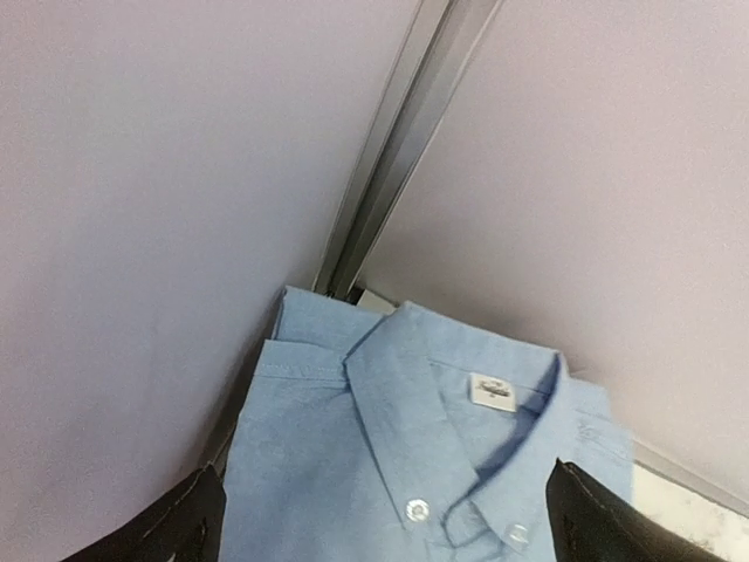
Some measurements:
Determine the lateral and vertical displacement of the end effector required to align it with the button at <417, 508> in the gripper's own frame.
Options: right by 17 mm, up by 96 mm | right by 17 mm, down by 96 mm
right by 17 mm, down by 96 mm
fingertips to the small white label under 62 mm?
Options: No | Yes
No
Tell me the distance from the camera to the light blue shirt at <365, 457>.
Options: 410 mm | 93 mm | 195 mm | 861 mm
195 mm
